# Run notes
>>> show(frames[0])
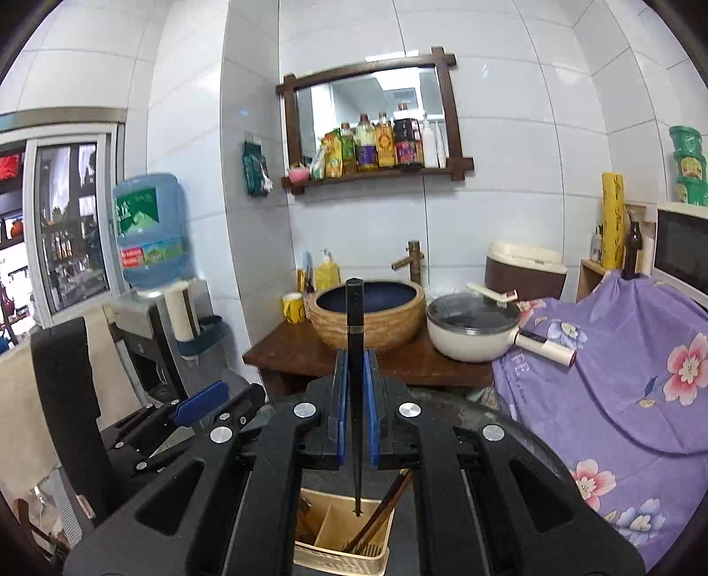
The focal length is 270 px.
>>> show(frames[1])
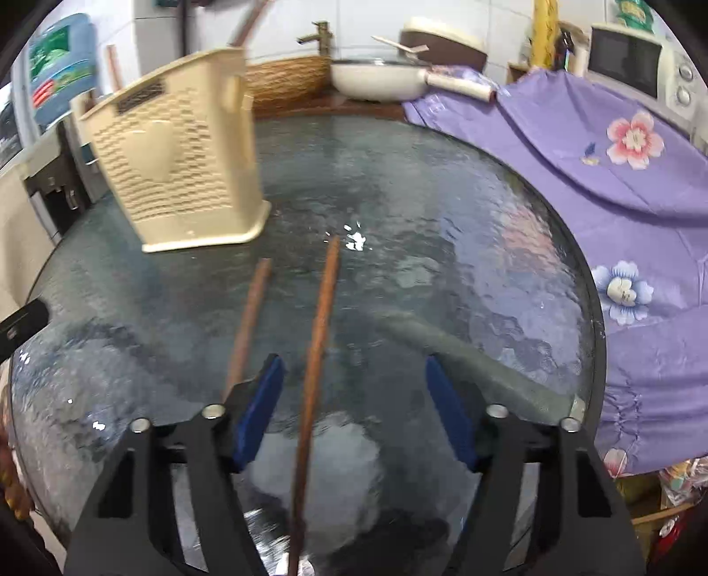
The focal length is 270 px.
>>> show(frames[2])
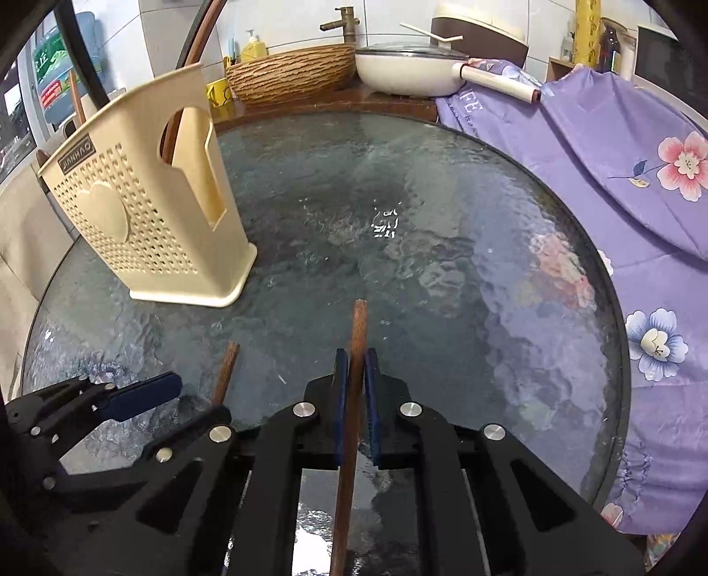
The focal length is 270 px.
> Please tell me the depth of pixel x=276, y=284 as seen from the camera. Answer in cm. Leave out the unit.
19.4
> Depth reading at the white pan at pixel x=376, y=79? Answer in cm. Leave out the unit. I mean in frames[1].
52.3
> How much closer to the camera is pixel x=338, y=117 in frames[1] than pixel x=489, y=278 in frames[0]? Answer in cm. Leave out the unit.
35.1
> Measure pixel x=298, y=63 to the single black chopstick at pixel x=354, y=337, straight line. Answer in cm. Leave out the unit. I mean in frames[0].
137.4
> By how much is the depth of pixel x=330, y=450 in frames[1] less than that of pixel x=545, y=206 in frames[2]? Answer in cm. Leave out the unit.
12.4
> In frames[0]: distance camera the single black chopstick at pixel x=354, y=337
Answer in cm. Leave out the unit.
12.2
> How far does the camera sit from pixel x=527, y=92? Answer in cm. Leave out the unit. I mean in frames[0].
72.3
